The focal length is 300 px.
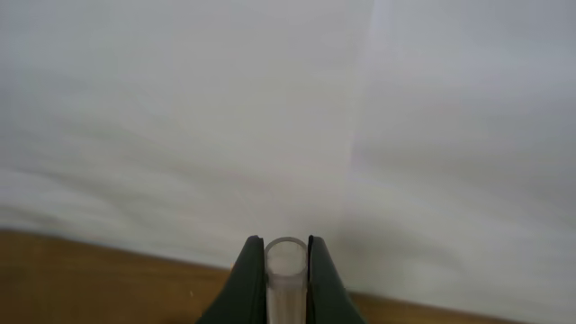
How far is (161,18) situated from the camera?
8.49 inches

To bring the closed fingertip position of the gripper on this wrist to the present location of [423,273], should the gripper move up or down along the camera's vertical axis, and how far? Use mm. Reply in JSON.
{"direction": "down", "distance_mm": 78}

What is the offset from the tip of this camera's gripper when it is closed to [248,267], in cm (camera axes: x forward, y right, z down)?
(-3.0, -0.9, -0.6)

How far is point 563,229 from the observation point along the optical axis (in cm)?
23.9

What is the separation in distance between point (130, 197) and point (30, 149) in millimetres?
121

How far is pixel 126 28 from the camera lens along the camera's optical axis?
225 mm

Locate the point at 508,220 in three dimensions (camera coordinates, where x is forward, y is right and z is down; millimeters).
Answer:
(246, 187, 47)

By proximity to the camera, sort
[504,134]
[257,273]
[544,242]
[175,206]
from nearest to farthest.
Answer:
[257,273], [504,134], [544,242], [175,206]

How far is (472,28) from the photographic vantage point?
18.0 centimetres

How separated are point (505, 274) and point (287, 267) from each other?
0.964 feet

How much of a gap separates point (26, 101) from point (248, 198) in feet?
0.777

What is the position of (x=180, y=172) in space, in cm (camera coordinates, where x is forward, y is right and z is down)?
(29.4, -10.6, 0.7)

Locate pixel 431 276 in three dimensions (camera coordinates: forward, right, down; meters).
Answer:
(0.295, 0.146, 0.113)

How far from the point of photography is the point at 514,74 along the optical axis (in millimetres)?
188

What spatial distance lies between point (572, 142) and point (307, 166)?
0.189 meters

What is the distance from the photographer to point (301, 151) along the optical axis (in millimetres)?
252

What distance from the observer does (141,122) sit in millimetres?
271

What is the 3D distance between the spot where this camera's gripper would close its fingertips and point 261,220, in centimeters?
20.8

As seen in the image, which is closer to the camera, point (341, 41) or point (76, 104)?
point (341, 41)

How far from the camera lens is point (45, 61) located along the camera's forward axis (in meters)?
0.255

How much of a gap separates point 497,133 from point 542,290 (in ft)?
0.590

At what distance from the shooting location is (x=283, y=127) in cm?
24.3

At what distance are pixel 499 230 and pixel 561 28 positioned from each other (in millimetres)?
160

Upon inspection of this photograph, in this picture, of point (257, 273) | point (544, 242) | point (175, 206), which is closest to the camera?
point (257, 273)

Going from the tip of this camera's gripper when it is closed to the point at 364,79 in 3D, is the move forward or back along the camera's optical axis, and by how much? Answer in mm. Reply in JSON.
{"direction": "forward", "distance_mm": 110}

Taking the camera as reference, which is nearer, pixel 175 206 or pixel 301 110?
pixel 301 110

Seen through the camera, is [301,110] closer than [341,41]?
No
